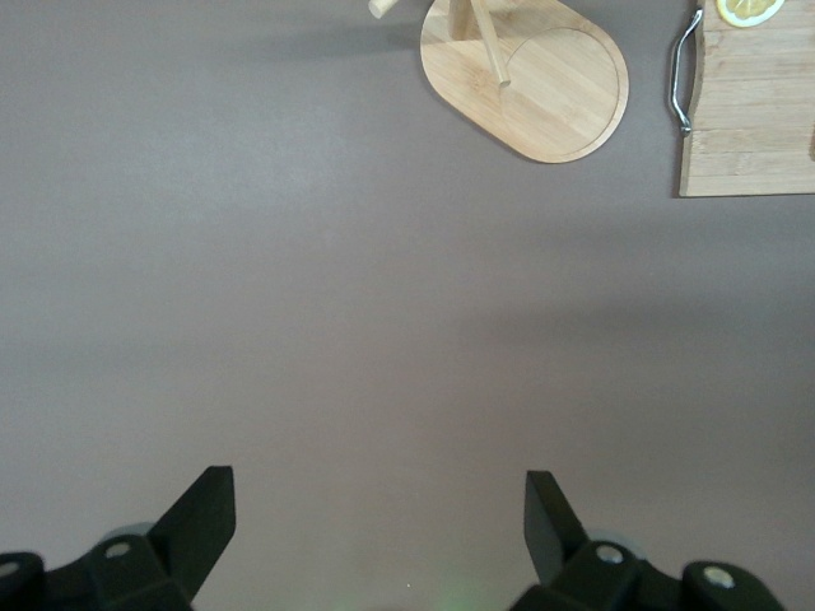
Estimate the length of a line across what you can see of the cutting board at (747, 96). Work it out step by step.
Actual size ≈ 15.6 cm
Opposite edges: (747, 28), (747, 194)
Apparent size = 194 - 28 = 166 px
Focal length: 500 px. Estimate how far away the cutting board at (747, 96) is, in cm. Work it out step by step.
Distance = focal length · actual size / apparent size = 500 · 15.6 / 166 = 47.0 cm
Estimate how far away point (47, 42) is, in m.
0.506
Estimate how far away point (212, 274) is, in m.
0.558
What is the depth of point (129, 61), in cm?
50.8
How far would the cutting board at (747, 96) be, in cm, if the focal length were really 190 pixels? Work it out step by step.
Distance = focal length · actual size / apparent size = 190 · 15.6 / 166 = 17.9 cm
